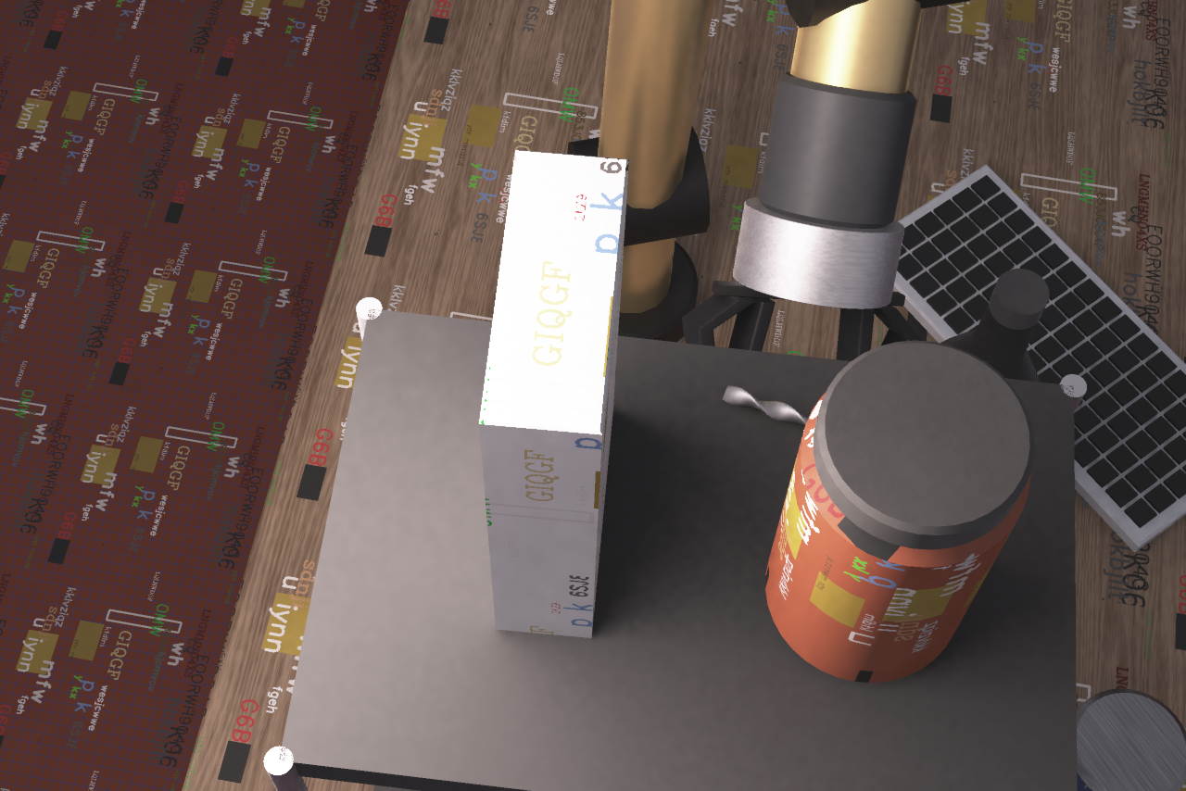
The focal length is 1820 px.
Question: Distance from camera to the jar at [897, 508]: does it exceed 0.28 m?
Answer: Yes

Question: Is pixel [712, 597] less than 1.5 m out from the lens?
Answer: Yes

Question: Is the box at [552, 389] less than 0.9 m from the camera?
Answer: Yes

